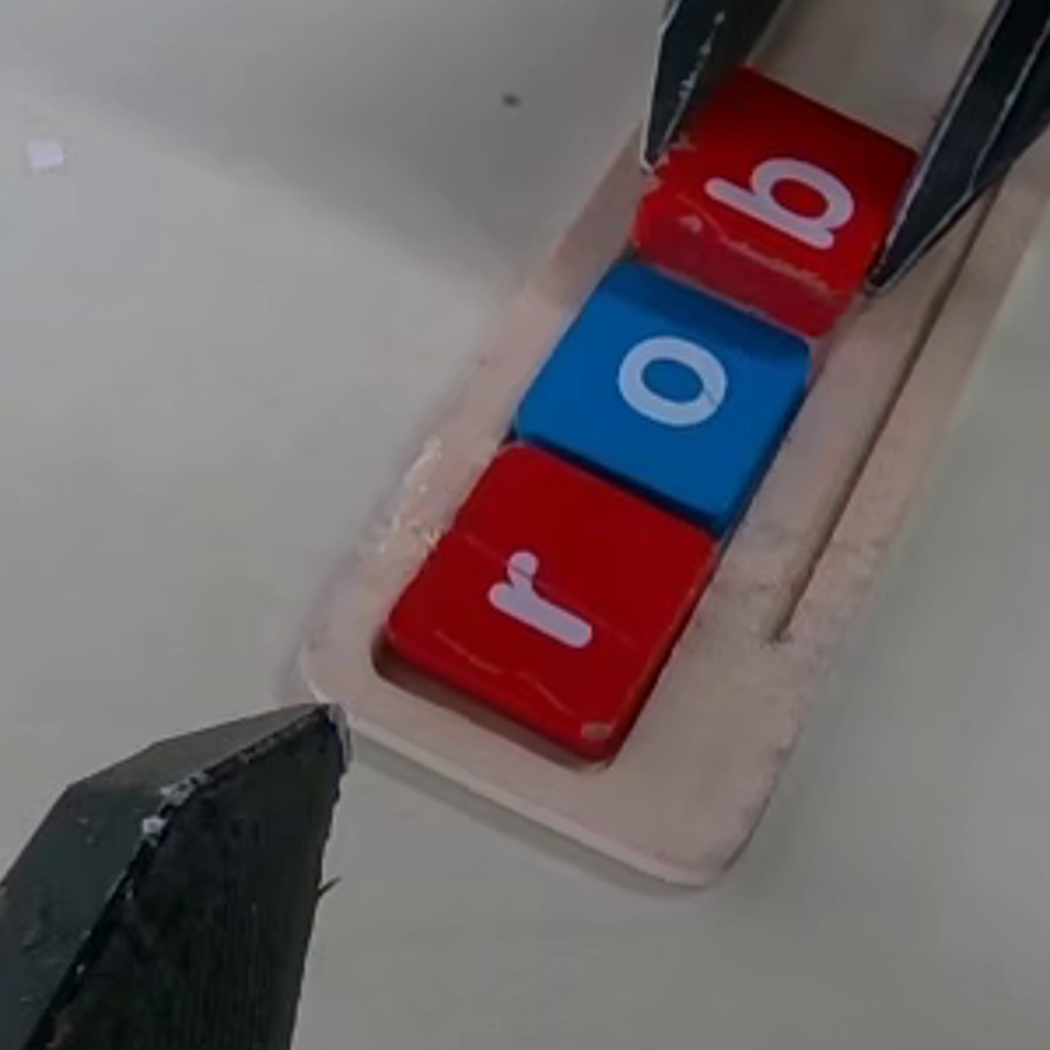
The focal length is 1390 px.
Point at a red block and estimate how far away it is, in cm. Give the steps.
Location: (768, 211)
Endpoints: (669, 150), (876, 253)
Size in the image = √((876 − 669)² + (253 − 150)²) = 231 px
Physical size ≈ 3.1 cm
Depth = focal length × physical size ÷ size in the image = 1390 × 3.1 ÷ 231 = 18.7 cm
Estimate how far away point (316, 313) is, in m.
0.19
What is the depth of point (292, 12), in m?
0.21
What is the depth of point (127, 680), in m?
0.17
